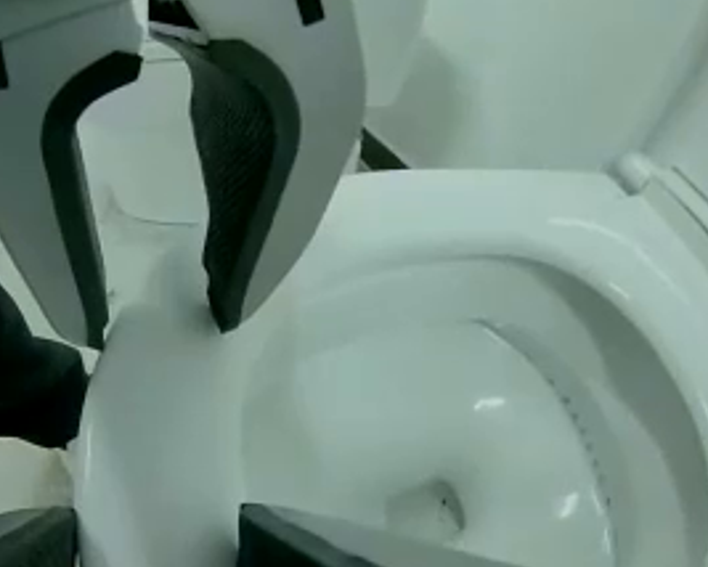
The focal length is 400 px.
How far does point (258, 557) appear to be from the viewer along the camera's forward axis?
8.0 centimetres

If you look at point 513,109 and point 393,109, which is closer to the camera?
point 513,109

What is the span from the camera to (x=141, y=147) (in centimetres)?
71.4

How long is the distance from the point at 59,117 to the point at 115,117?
725mm

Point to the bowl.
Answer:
(513,409)

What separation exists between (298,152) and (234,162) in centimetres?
2.3

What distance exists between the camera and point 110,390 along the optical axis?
0.106 meters

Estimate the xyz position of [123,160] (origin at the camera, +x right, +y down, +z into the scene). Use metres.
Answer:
(-0.463, -0.277, 0.739)

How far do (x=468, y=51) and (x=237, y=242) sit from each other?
87.9 cm

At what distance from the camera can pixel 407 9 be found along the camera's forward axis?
682 millimetres

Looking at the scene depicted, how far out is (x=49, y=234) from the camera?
86 mm

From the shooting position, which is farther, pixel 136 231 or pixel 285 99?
pixel 136 231

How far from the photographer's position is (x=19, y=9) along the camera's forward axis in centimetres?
5.2

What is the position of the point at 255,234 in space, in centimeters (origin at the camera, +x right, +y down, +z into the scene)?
(-3.0, -1.6, 12.6)

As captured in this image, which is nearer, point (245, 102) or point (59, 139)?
point (59, 139)

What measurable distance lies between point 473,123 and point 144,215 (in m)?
0.740

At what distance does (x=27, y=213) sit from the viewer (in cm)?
7.9

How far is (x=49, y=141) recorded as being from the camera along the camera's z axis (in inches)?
2.92
